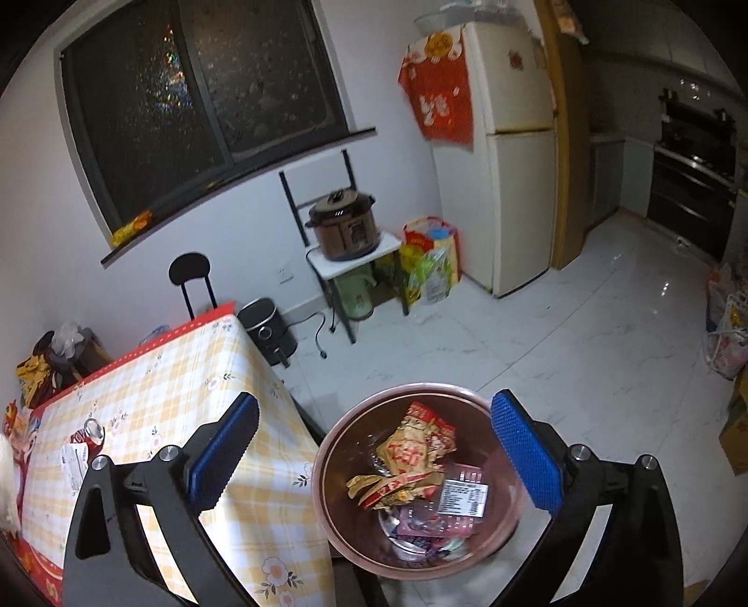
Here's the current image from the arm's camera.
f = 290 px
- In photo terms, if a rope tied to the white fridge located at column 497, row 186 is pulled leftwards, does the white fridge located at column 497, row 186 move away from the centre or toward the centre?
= toward the centre
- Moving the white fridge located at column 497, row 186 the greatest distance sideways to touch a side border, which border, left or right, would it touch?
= left
